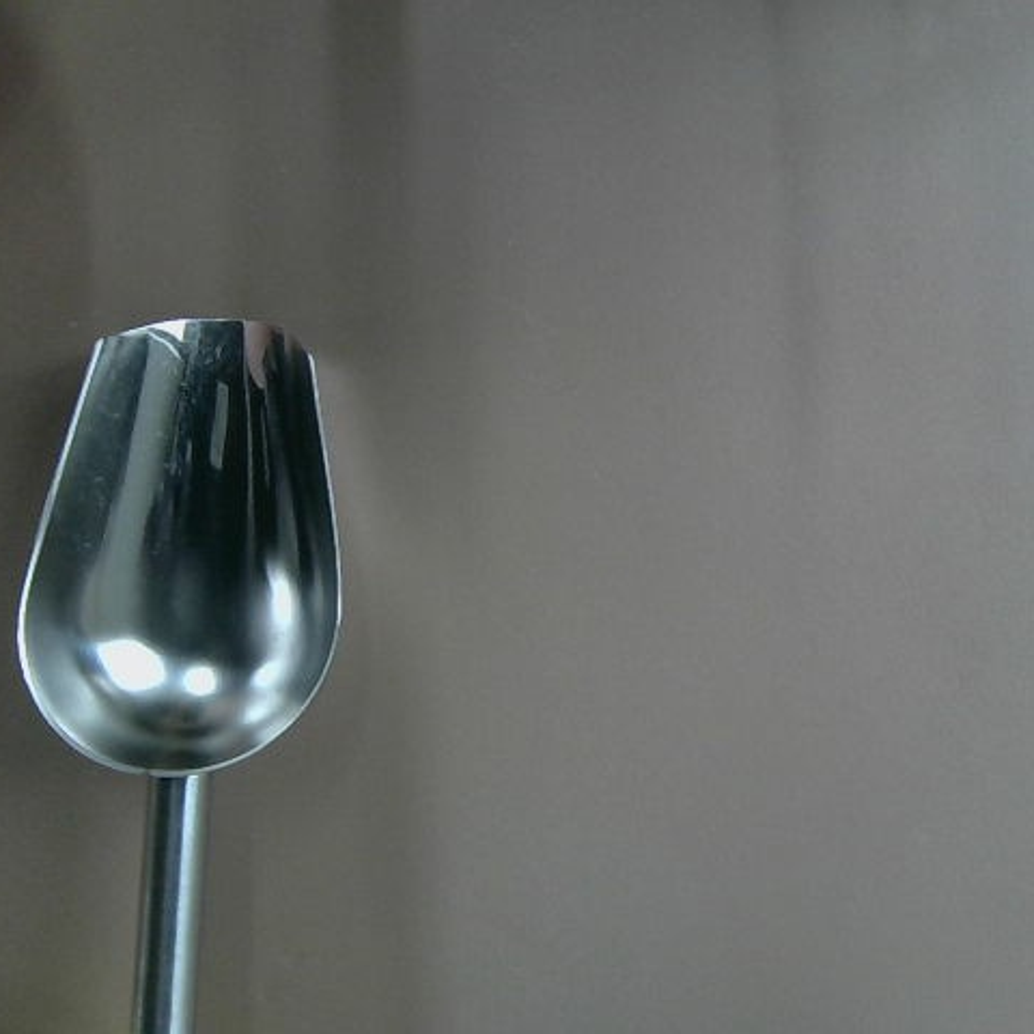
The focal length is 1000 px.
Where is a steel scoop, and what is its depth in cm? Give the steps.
Pixel: (182, 602)
Edge pixels: (17, 632), (305, 704)
Apparent span = sqrt((305 - 17)^2 + (704 - 632)^2) = 297 px
Actual span: about 9.1 cm
Depth = focal length * actual span / apparent span = 1000 * 9.1 / 297 = 30.6 cm
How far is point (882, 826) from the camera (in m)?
0.376
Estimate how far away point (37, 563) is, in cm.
31.4
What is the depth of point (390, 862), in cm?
36.4
